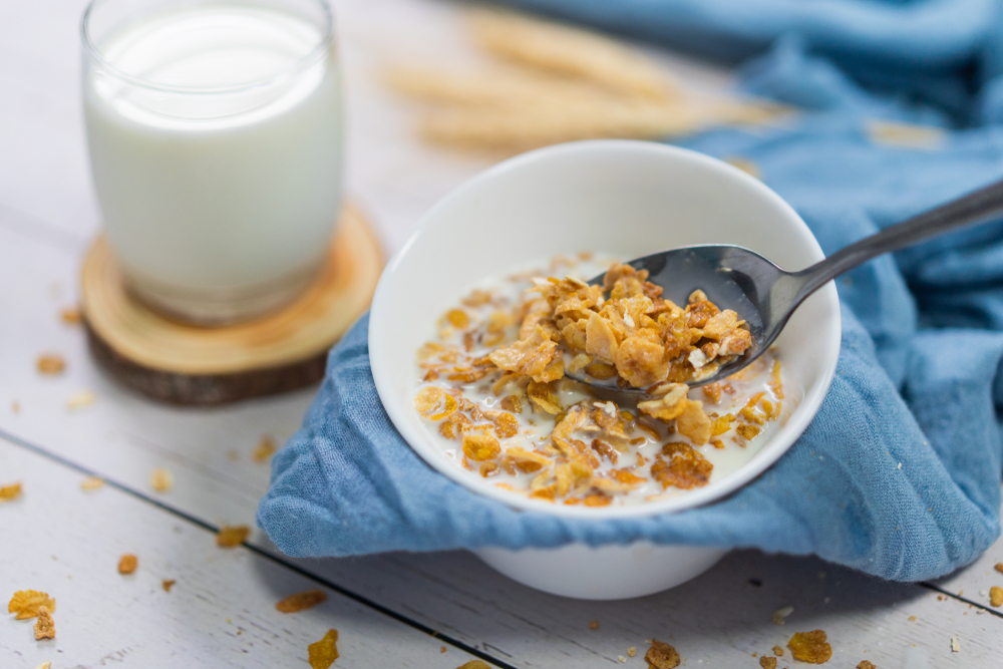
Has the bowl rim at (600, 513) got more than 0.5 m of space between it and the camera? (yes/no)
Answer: No
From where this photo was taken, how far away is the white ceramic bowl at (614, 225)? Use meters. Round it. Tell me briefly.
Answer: It's roughly 0.42 m from the lens.
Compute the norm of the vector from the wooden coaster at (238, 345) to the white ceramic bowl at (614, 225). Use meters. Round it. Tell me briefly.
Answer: Just about 0.14 m.
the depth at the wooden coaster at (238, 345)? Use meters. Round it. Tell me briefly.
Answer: That's 0.43 m.
